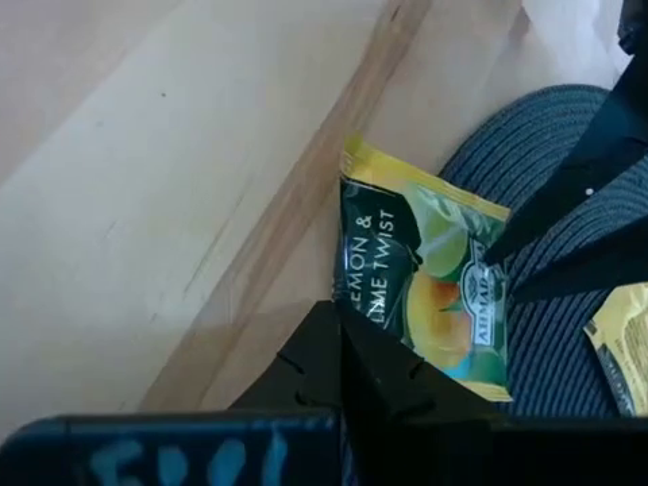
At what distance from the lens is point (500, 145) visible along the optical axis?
0.159 metres

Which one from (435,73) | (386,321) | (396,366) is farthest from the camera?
(435,73)

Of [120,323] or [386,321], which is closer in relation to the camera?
[120,323]

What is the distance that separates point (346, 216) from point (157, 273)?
48mm

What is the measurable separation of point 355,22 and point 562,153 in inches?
4.27

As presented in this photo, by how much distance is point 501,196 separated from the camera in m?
0.156

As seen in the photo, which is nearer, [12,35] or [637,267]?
[12,35]

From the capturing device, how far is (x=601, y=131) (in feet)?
0.360

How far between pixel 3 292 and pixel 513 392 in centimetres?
14.6

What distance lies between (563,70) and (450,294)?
135 mm

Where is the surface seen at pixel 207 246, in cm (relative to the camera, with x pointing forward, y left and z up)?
(9.4, 2.5, -0.1)

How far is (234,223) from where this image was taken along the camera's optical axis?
9.8 centimetres

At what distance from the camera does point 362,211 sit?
0.369 ft

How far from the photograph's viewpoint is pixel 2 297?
0.072 m

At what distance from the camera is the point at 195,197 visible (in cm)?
9.3

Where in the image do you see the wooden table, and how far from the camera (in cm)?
(70, 177), 8.0 cm

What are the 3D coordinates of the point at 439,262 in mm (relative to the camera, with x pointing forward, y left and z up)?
(123, -32, -5)

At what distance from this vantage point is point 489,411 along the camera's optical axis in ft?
0.199
